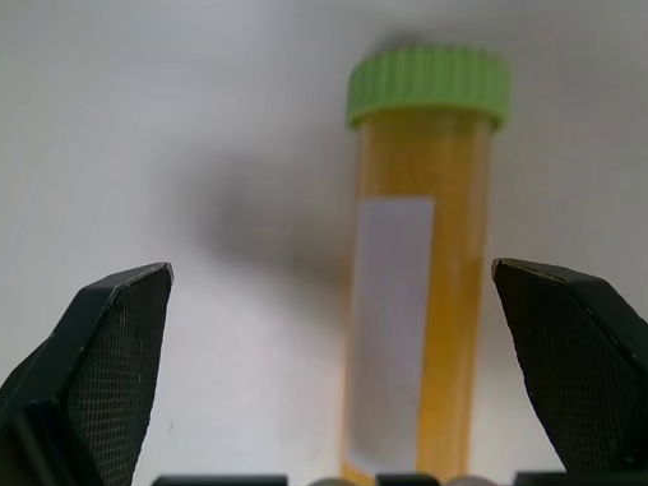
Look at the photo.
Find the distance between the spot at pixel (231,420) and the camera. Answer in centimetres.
Approx. 14.3 centimetres

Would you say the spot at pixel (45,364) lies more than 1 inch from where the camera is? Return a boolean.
True

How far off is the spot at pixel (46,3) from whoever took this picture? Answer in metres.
Approx. 0.150 metres

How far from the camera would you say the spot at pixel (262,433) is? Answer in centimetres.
Approx. 14.2 centimetres

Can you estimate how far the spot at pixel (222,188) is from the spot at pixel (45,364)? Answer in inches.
Approx. 3.4 inches

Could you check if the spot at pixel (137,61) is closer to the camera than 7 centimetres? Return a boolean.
False

